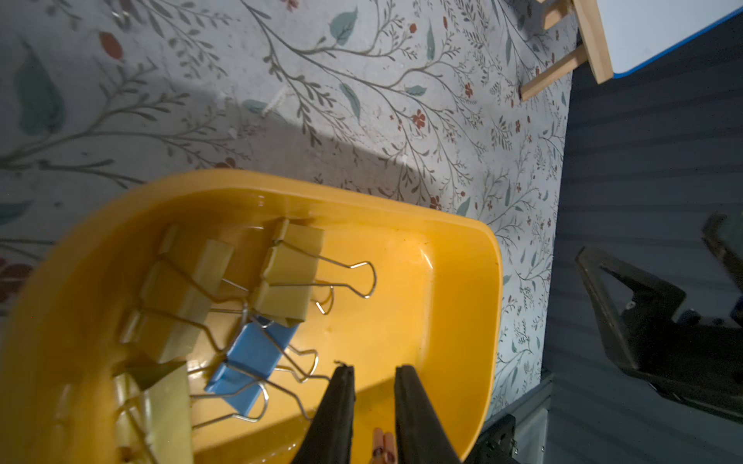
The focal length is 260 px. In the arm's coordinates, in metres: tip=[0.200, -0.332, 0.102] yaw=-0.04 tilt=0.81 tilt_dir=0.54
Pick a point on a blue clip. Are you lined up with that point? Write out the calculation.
Blue clip: pixel (254, 353)
Spot straight below the gripper: (297, 326)
Offset right in the image ≈ -0.021 m
Offset up in the image ≈ -0.010 m
Image right, in the arm's axes = (cos(yaw), sin(yaw)) = (cos(-0.04), sin(-0.04)) = (0.999, -0.040)
Image up, in the arm's axes = (-sin(yaw), cos(yaw)) = (0.040, 0.999)
Move = offset right * image right + offset up * image up = -0.021 * (0.999, -0.040) + (-0.010) * (0.040, 0.999) = (-0.021, -0.009) m
Target = tip + move = (0.200, -0.332) + (-0.021, -0.009) = (0.179, -0.341) m
Length of the move = sqrt((-0.021)^2 + (-0.009)^2) = 0.023 m
Lined up (within 0.02 m)? 0.023 >= 0.02, so no
